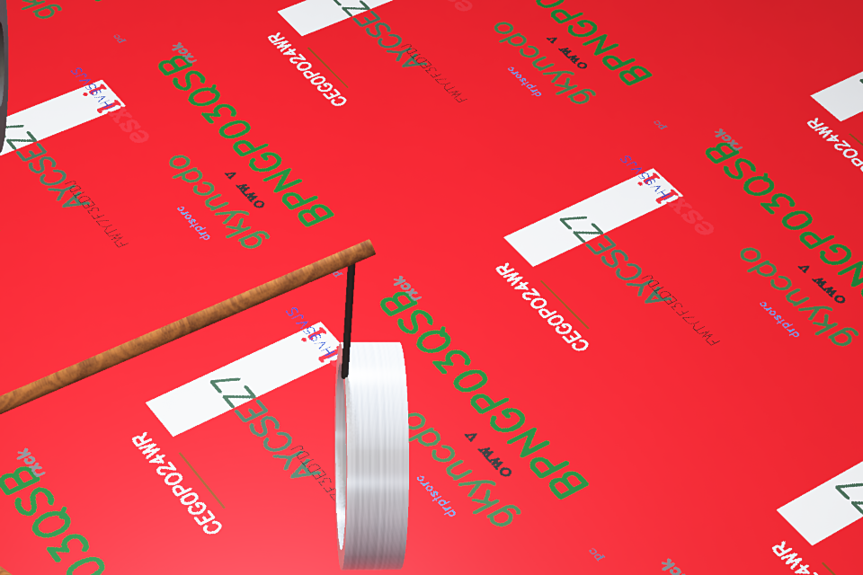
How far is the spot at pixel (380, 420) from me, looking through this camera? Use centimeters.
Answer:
93cm
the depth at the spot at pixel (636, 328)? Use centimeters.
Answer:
135cm
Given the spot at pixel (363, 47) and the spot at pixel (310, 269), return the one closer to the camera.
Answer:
The spot at pixel (310, 269)
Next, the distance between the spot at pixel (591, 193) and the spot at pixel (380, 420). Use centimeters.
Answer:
52cm
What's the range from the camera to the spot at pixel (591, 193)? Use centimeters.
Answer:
143cm
